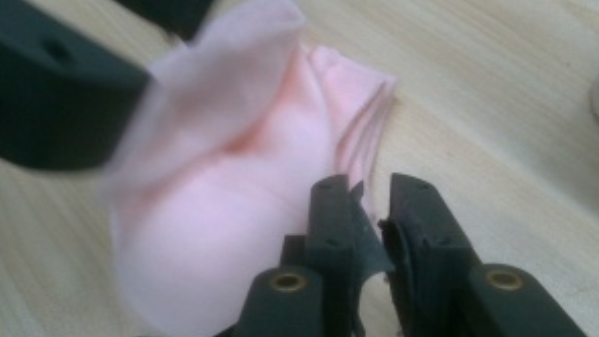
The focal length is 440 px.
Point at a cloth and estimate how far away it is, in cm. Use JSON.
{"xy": [204, 201], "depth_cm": 13.9}
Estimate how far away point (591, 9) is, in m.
0.160
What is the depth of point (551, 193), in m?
0.134
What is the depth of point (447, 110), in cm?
15.2
